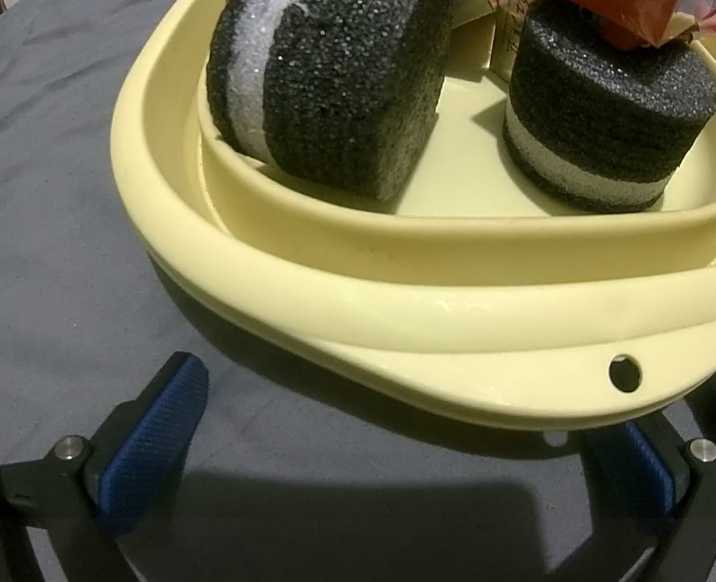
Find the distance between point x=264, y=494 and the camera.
10 cm
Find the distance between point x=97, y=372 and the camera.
12 cm
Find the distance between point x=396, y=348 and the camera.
8 cm
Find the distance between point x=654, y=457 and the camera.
7 cm
